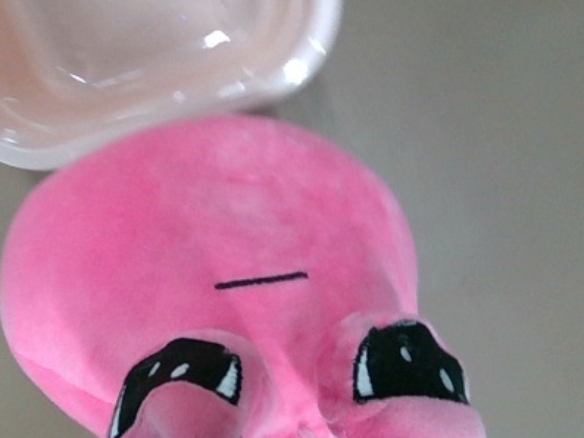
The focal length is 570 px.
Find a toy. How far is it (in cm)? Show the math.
Position in the image: (209, 277)
Edge pixels: (53, 399), (416, 264)
Apparent span = sqrt((416 - 53)**2 + (399 - 264)**2) = 387 px
True span ~ 15.5 cm
Distance from the camera = focal length * true span / apparent span = 570 * 15.5 / 387 = 22.8 cm
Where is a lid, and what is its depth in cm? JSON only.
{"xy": [62, 27], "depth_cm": 41.2}
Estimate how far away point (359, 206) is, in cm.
23.6
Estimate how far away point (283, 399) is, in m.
0.191
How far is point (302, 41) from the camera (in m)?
0.313
